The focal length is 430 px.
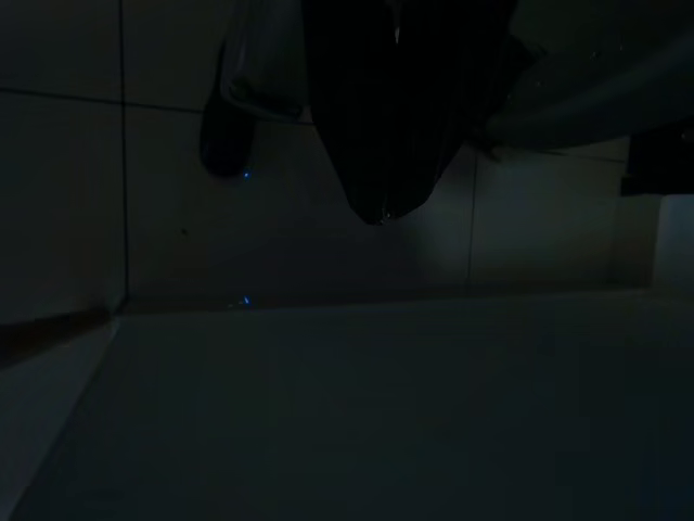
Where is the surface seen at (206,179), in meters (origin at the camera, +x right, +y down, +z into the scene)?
(-0.206, -0.131, 0.619)

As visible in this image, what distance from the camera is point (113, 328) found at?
1.754 feet

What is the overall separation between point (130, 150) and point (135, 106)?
58 mm

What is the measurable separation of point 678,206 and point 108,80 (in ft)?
3.253

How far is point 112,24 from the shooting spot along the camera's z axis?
550 millimetres

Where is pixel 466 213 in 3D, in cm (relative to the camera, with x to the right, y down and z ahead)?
(20.8, -10.1, 76.7)

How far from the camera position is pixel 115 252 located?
593 mm

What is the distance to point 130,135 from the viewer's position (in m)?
0.579

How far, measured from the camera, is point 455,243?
77.0 centimetres

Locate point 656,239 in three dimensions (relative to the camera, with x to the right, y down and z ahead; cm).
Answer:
(59.4, -6.1, 82.8)

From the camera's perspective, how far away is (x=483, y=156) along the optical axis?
75.8 centimetres

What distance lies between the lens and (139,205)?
1.957ft

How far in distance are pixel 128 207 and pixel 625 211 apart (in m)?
0.903

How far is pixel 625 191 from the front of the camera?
2.818 ft

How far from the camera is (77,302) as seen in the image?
1.927 feet
